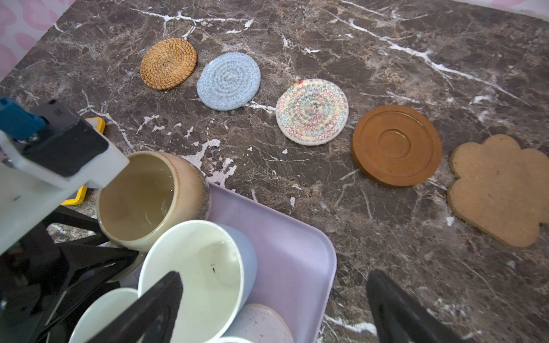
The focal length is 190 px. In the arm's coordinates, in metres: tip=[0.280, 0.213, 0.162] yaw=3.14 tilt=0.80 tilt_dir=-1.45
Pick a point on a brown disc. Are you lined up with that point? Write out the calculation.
Brown disc: at (395, 144)
Spot straight below the gripper: (286, 256)
Offset right in the picture ≈ 0.151 m
Offset up in the picture ≈ 0.129 m
Picture right, in the arm's axes = (cos(yaw), sin(yaw)) = (cos(3.14), sin(3.14)) = (-1.000, 0.002)
Picture up, in the arm's axes = (-sin(yaw), cos(yaw)) = (-0.002, -1.000)
Move = offset right × picture right + offset up × picture up = 0.151 × (-1.000, 0.002) + 0.129 × (-0.002, -1.000) = (-0.151, -0.129) m
Target = tip + move = (0.280, 0.213) + (-0.151, -0.129) = (0.129, 0.084) m
Distance to move = √((-0.151)² + (-0.129)²) = 0.199 m
Lined up (within 0.02 m)? 0.199 ≥ 0.02, so no
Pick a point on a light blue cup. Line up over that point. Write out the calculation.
Light blue cup: at (199, 241)
Spot straight below the gripper: (286, 256)
Offset right in the picture ≈ -0.084 m
Offset up in the picture ≈ 0.017 m
Picture right, in the arm's axes = (cos(yaw), sin(yaw)) = (cos(3.14), sin(3.14)) = (-1.000, 0.002)
Picture up, in the arm's axes = (-sin(yaw), cos(yaw)) = (-0.002, -1.000)
Move = offset right × picture right + offset up × picture up = -0.084 × (-1.000, 0.002) + 0.017 × (-0.002, -1.000) = (0.084, -0.017) m
Target = tip + move = (0.280, 0.213) + (0.084, -0.017) = (0.364, 0.196) m
Distance to move = √(0.084² + (-0.017)²) = 0.086 m
Lined up to begin with (within 0.02 m)? 0.086 ≥ 0.02, so no
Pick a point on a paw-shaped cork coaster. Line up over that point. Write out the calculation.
Paw-shaped cork coaster: at (498, 194)
Spot straight below the gripper: (286, 256)
Offset right in the picture ≈ 0.253 m
Offset up in the picture ≈ 0.063 m
Picture right, in the arm's axes = (cos(yaw), sin(yaw)) = (cos(3.14), sin(3.14)) = (-1.000, 0.002)
Picture up, in the arm's axes = (-sin(yaw), cos(yaw)) = (-0.002, -1.000)
Move = offset right × picture right + offset up × picture up = 0.253 × (-1.000, 0.002) + 0.063 × (-0.002, -1.000) = (-0.253, -0.062) m
Target = tip + move = (0.280, 0.213) + (-0.253, -0.062) = (0.027, 0.151) m
Distance to move = √((-0.253)² + (-0.062)²) = 0.260 m
Lined up to begin with (within 0.02 m)? 0.260 ≥ 0.02, so no
